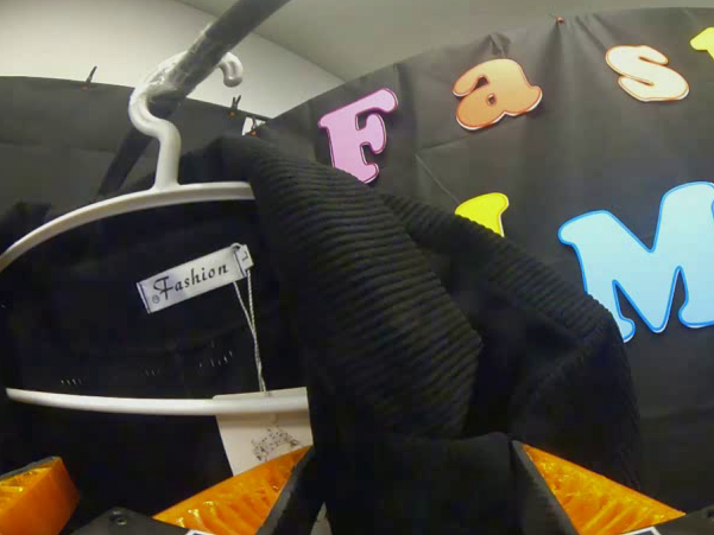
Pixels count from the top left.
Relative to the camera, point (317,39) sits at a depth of two thousand one hundred eighty-eight millimetres.
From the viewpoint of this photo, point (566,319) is one hundred thirty-three millimetres away.
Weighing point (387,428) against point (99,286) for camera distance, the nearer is point (387,428).
